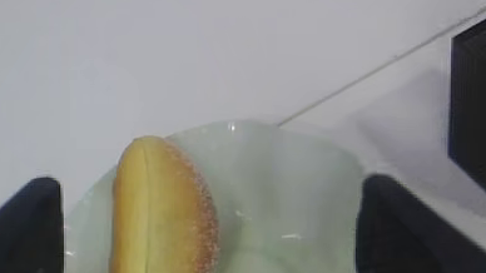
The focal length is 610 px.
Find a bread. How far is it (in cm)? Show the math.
Position in the image: (159, 238)
Endpoints: (113, 239), (217, 244)
Apparent span = √((217 − 113)² + (244 − 239)²) = 104 px
Real span ≈ 6.0 cm
Depth = focal length × real span ÷ apparent span = 610 × 6.0 ÷ 104 = 35.2 cm
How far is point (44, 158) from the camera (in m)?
0.508
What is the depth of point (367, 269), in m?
0.110
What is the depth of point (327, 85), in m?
0.480
